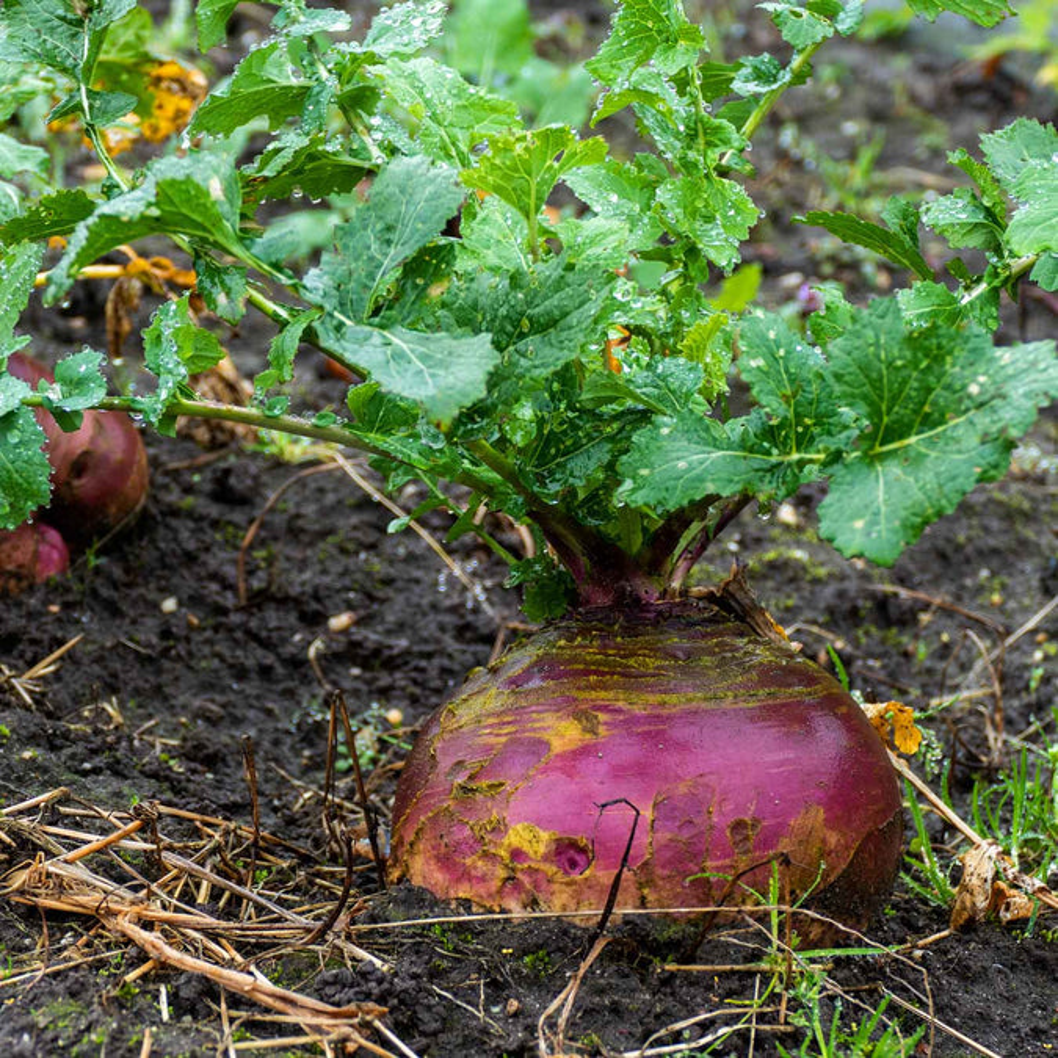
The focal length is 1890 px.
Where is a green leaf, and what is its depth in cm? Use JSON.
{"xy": [159, 209], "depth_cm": 46.6}
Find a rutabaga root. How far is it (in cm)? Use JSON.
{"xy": [659, 753], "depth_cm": 51.4}
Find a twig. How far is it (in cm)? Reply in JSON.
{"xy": [248, 983], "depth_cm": 48.3}
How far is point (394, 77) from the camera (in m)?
0.549
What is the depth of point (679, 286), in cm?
55.7
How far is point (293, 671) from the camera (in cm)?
74.2
